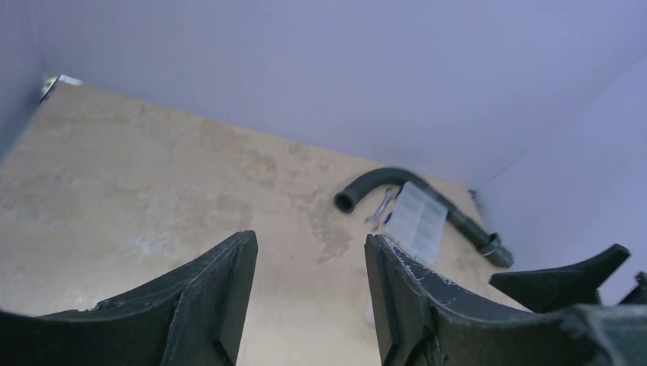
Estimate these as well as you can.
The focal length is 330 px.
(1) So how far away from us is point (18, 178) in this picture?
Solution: 505 millimetres
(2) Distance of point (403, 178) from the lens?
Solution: 879 millimetres
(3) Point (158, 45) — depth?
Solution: 630 millimetres
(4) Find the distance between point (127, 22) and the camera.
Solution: 593 millimetres
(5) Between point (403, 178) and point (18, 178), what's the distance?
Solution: 777 millimetres
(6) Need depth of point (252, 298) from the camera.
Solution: 548 millimetres
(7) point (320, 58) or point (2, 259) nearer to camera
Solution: point (2, 259)
